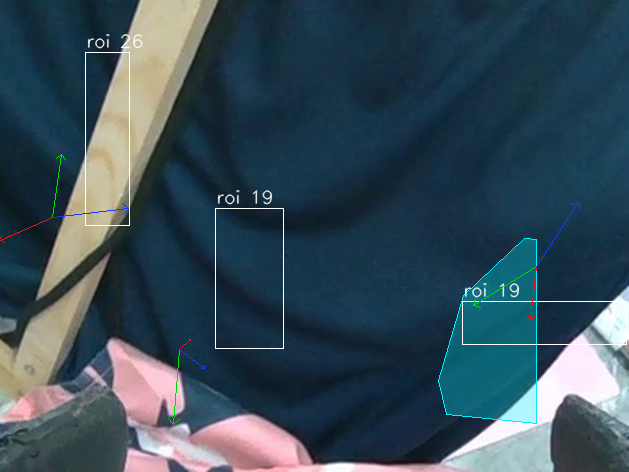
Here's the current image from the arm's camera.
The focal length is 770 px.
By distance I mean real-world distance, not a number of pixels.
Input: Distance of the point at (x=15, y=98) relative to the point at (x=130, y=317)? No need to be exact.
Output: Approx. 0.13 m
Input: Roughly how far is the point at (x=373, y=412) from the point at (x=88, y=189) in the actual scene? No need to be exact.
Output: Approx. 0.19 m
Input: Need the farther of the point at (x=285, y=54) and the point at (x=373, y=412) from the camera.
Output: The point at (x=373, y=412)
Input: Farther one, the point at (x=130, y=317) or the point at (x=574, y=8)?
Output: The point at (x=130, y=317)
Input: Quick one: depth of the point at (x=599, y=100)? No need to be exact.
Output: Approx. 0.31 m
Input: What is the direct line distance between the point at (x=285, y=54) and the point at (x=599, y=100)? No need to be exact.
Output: Approx. 0.13 m
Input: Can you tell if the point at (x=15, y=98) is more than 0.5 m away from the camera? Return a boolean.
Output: False
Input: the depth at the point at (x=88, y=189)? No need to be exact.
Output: Approx. 0.36 m
